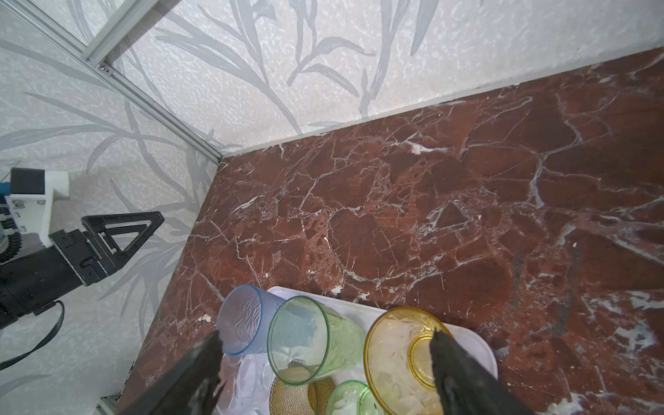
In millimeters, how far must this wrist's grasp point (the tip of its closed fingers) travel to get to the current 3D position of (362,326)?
301

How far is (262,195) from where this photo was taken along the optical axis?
0.636 meters

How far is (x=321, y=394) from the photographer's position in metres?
0.289

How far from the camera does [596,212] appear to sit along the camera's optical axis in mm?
289

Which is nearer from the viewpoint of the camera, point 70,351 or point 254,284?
point 254,284

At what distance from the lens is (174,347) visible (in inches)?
21.87

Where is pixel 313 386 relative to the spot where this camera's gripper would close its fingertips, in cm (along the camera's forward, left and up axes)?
(19.1, 1.4, -15.2)

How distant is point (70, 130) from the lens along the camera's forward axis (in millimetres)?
582

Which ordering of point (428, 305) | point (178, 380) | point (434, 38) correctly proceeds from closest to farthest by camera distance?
point (178, 380)
point (428, 305)
point (434, 38)

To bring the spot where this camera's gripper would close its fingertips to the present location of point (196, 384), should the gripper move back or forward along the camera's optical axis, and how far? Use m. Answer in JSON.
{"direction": "back", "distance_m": 0.017}

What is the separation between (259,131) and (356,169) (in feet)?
1.258

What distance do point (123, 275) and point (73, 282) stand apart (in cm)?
48.2

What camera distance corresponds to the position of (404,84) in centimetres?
50.0

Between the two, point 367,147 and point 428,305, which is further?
point 367,147

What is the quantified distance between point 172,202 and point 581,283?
0.950 meters

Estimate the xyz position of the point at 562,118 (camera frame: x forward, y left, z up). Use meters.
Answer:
(0.352, -0.361, 0.127)

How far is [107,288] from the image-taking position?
629 mm

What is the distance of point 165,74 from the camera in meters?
0.622

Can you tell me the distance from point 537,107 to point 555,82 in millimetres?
48

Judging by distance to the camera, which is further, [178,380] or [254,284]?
[254,284]

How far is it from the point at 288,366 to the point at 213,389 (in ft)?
0.724

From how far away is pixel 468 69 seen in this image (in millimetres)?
445

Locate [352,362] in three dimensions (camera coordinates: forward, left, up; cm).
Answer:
(32.5, -4.0, -20.0)

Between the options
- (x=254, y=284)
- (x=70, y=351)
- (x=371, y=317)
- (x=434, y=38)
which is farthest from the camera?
(x=70, y=351)

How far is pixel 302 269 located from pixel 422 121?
373mm

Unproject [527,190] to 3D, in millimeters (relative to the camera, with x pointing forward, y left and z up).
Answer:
(335, -293, 25)

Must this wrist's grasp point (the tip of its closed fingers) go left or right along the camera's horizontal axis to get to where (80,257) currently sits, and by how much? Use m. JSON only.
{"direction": "left", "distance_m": 0.274}
